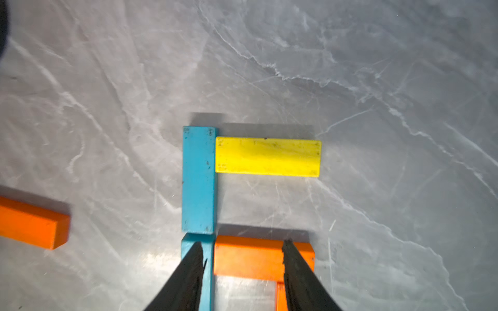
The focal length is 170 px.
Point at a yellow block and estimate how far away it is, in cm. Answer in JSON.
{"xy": [244, 156], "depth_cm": 15.1}
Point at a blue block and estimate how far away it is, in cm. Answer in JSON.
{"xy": [199, 183], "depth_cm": 15.6}
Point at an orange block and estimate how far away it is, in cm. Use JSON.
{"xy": [45, 223], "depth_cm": 17.0}
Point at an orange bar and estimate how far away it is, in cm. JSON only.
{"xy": [246, 257], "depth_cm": 15.8}
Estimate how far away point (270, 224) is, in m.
0.17
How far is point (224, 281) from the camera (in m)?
0.18
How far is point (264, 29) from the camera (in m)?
0.16
